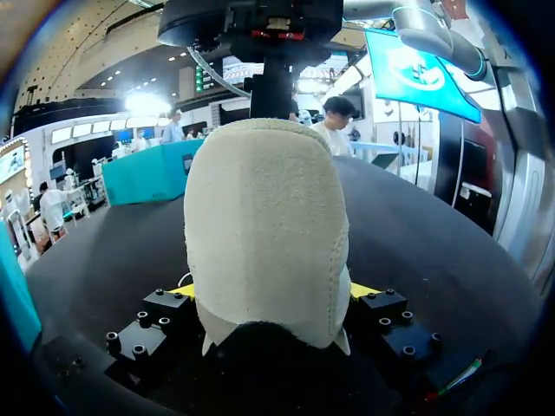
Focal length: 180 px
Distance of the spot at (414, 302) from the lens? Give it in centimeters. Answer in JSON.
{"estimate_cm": 10.6}

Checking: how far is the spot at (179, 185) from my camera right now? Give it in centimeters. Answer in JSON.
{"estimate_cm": 42.1}

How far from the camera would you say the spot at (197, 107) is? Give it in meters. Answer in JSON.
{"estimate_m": 4.905}

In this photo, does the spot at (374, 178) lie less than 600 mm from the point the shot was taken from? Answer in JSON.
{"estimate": true}

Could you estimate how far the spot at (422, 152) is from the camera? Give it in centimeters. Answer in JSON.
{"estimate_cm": 178.6}

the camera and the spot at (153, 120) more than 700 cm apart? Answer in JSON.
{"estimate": false}

